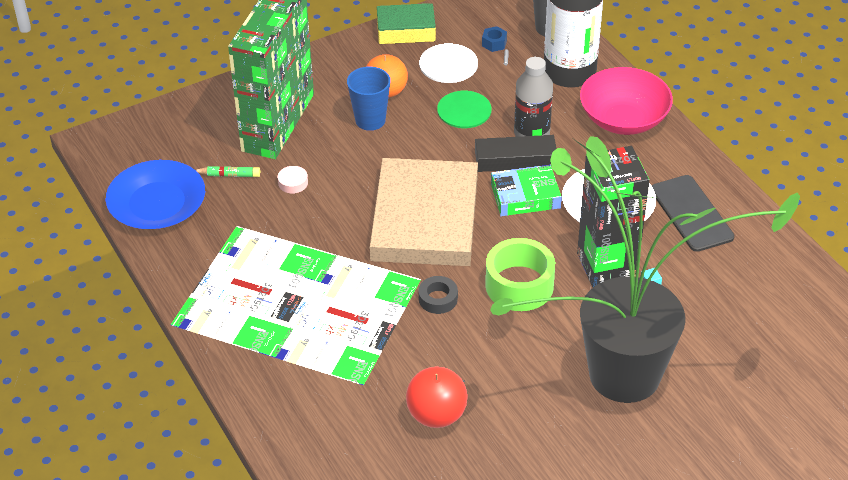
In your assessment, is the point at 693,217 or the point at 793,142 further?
the point at 793,142

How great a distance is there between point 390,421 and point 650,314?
37.3cm

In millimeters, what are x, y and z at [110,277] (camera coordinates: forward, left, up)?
(3284, 650, -78)

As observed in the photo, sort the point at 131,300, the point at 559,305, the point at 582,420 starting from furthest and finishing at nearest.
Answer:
the point at 131,300, the point at 559,305, the point at 582,420

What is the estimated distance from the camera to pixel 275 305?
2257 mm

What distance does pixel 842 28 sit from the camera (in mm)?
3831

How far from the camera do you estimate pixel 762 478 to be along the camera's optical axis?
6.704 feet

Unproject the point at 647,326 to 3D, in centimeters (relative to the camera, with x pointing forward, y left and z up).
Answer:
(206.1, -29.1, -11.3)

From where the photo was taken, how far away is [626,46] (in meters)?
3.791

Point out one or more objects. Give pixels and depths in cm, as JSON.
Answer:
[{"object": "cup", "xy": [369, 96], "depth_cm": 244.9}, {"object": "coaster", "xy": [448, 63], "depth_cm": 262.0}]

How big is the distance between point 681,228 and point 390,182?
1.442 feet

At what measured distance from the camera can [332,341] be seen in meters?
2.210

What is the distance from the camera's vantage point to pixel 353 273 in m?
2.299

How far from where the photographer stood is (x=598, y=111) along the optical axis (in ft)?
8.300

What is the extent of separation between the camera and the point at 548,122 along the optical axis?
2473 millimetres

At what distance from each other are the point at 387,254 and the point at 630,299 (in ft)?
1.284

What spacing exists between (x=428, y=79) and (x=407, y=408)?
0.680 meters

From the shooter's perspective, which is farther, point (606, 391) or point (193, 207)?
point (193, 207)
